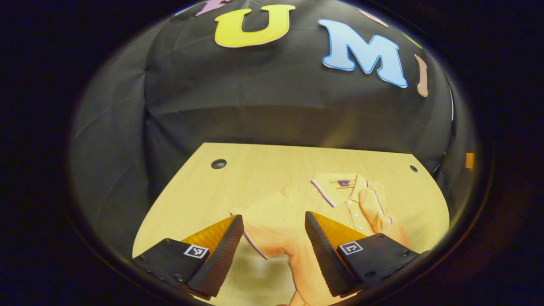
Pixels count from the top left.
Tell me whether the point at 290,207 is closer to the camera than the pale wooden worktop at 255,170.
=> Yes.
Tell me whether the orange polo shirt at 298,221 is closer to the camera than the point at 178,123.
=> Yes.
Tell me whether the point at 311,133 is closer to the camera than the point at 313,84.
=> No.
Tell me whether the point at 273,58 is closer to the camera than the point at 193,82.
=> Yes.
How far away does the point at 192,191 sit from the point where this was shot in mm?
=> 336 millimetres.
